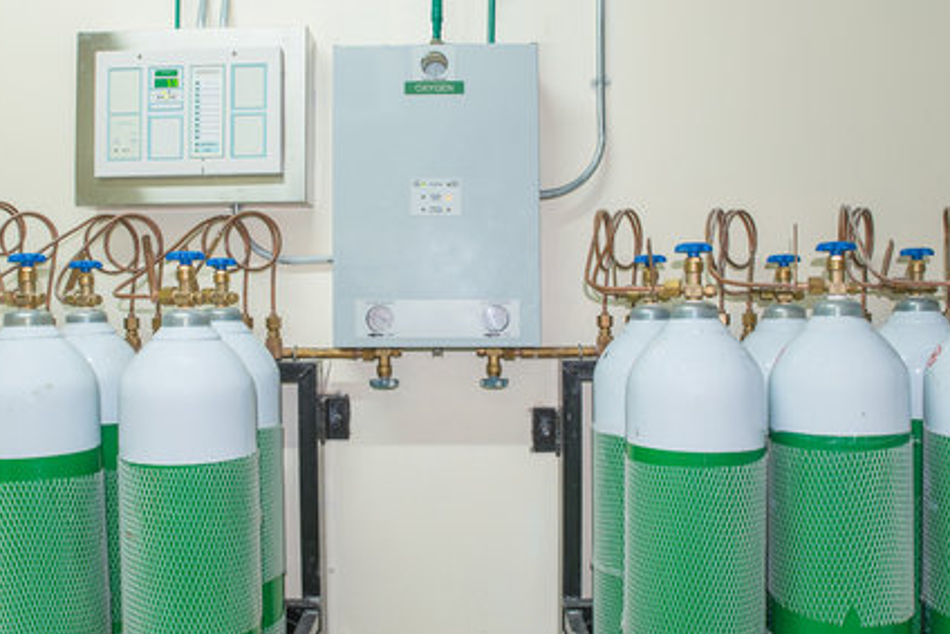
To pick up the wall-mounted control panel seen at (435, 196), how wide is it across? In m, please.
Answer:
0.41 meters
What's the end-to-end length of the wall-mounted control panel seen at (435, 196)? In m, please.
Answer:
0.61 meters
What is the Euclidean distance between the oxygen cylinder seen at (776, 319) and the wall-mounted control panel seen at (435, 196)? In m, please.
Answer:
0.68 meters
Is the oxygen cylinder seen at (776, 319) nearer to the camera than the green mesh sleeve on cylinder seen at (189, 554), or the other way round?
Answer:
the green mesh sleeve on cylinder
